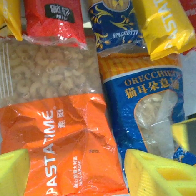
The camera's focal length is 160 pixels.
For the next grasp on the orange bag at pixel <57, 133>, shift left or shift right?
=> Left.
What's the along-axis gap between the gripper tips and the orange bag at pixel <57, 133>?
=> 11.9 centimeters.
